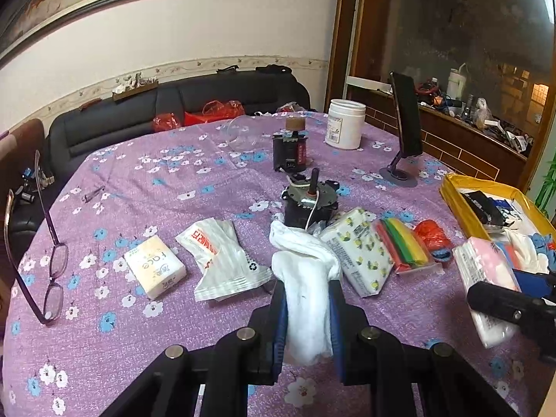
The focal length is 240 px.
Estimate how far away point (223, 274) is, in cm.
19.0
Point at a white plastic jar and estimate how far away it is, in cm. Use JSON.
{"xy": [346, 116], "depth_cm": 47.2}
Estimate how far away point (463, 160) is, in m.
0.89
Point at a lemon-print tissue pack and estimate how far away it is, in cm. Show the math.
Pixel: (363, 255)
Edge pixels: (340, 217), (384, 284)
Span in pixels = √((384 − 340)² + (284 − 217)²) = 80 px
Physical span ≈ 7.5 cm
Distance from the camera = focal length × physical span ÷ span in pixels = 240 × 7.5 ÷ 80 = 22.5 cm
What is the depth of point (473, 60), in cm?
78.0
